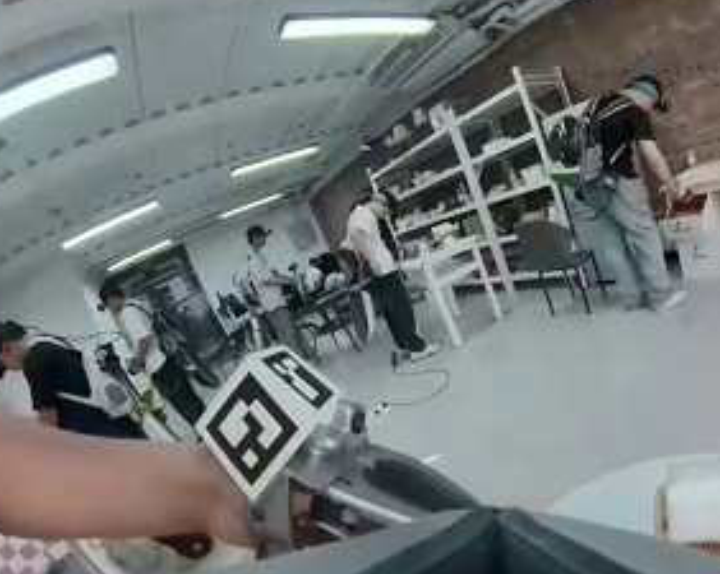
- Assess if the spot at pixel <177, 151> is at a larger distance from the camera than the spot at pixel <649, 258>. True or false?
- true
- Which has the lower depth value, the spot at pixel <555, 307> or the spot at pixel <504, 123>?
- The spot at pixel <555, 307> sits closer.
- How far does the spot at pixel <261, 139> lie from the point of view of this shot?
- About 5.55 m from the camera.
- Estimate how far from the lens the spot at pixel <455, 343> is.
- Somewhere near 3.11 m.
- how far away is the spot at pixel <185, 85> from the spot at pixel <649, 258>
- Somewhere around 4.01 m.
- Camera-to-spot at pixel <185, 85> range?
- The camera is 3.37 m from the spot at pixel <185, 85>.
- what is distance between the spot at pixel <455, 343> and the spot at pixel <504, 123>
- Roughly 2.50 m.
